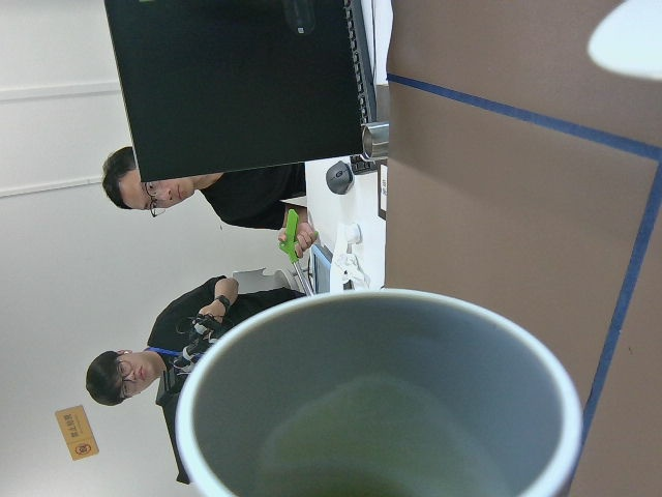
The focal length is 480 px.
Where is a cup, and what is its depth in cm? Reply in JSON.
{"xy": [387, 392], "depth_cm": 15.5}
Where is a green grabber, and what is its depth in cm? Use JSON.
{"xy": [286, 245], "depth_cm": 142.8}
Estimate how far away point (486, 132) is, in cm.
50.1
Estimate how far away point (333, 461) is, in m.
0.16
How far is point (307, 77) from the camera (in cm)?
67.2
